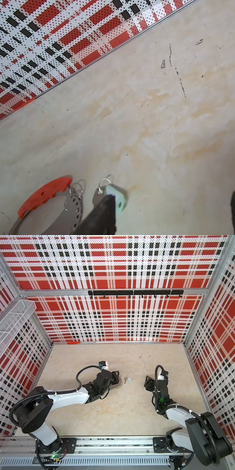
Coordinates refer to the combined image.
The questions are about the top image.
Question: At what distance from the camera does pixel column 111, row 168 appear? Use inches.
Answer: 11.3 inches

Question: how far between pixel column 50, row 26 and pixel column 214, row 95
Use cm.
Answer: 49.7 centimeters

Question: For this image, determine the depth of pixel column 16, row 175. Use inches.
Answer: 18.8 inches

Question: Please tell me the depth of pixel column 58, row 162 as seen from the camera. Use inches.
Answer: 15.5 inches

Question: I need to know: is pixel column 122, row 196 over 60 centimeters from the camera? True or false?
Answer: false

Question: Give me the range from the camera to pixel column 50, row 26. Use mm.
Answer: 554 millimeters

